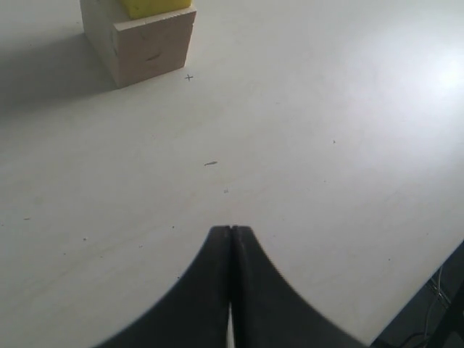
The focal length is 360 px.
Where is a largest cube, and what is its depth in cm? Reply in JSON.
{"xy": [152, 47], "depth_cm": 33.7}
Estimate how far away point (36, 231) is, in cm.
28.7
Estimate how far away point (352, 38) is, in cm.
49.3
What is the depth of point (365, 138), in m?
0.42
